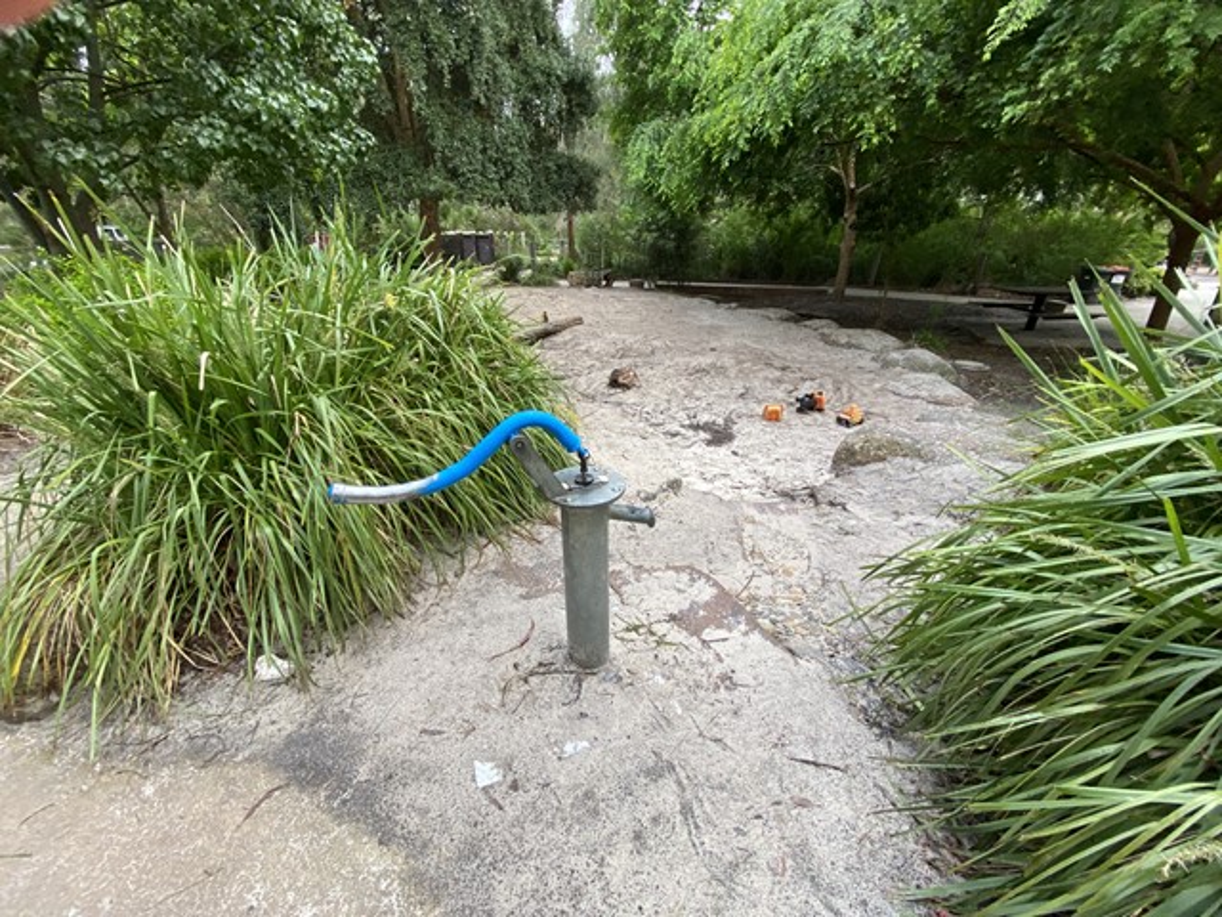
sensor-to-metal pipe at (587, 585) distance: 1.98 m
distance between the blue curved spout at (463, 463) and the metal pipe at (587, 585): 0.56 m
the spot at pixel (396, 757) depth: 1.88 m
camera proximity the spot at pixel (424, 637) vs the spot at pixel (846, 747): The spot at pixel (846, 747)
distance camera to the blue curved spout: 1.77 m
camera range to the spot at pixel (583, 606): 2.01 m
